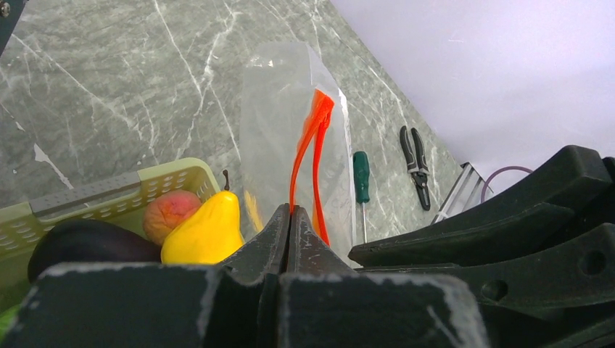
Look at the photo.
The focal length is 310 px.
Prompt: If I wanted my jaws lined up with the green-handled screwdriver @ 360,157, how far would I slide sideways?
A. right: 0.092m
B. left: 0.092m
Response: A

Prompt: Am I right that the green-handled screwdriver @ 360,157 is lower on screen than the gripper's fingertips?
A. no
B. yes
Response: A

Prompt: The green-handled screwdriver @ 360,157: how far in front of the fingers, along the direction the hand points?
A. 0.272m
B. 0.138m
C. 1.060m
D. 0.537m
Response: A

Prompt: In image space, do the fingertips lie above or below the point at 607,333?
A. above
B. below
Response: A

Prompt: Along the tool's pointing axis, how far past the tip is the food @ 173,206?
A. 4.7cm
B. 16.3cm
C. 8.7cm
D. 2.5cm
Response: C

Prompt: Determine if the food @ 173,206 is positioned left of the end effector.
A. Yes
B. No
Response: A

